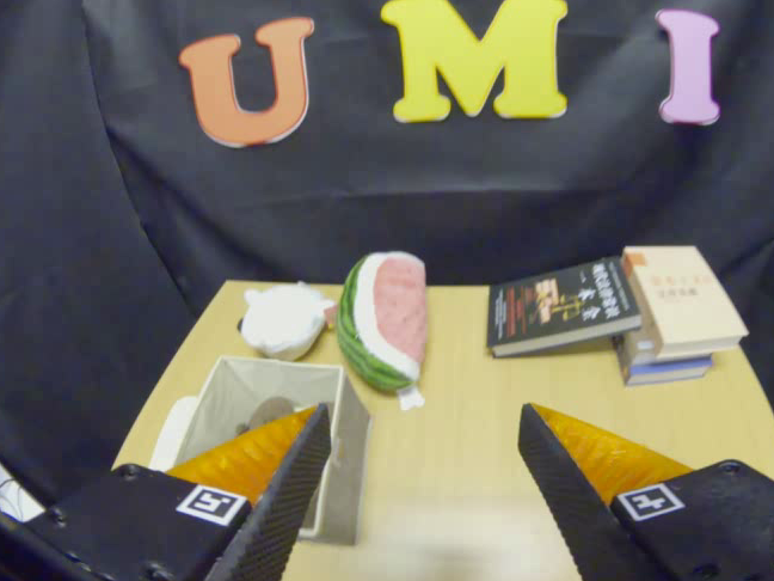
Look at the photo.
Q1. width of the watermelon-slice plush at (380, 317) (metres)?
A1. 0.149 m

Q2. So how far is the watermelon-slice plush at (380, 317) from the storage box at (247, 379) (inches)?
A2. 9.4 in

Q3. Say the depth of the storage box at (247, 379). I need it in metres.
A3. 0.489 m

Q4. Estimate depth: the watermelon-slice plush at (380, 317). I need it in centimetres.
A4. 59.5 cm

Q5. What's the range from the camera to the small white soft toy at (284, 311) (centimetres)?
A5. 65.1 cm

